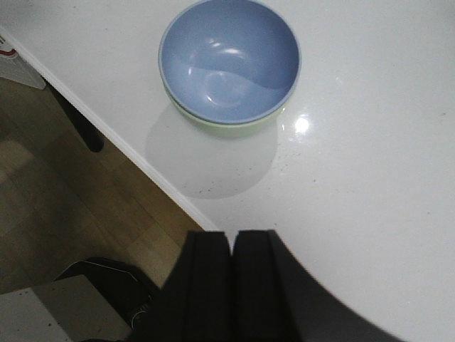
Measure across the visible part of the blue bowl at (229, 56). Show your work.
Actual size ≈ 13.3 cm
Edges: (158, 62), (298, 62)
Apparent size = 298 − 158 = 140 px
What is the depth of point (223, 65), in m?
0.387
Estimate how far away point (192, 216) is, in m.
0.343
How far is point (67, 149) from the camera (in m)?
1.273
